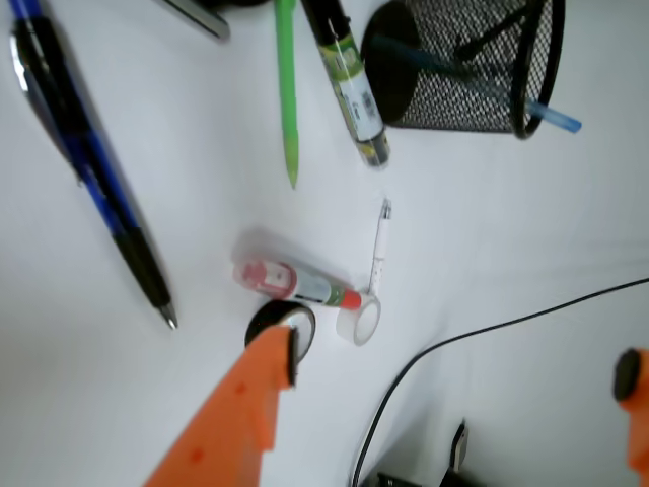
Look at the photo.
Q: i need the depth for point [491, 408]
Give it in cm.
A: 89.4 centimeters.
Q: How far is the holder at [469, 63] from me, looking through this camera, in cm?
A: 19.4 centimeters.
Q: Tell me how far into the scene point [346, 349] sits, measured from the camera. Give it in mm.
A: 328 millimeters.
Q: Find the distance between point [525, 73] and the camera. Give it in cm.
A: 17.0 centimeters.
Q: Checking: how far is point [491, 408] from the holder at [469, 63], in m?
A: 0.928 meters.
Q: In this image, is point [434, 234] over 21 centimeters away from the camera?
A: Yes.
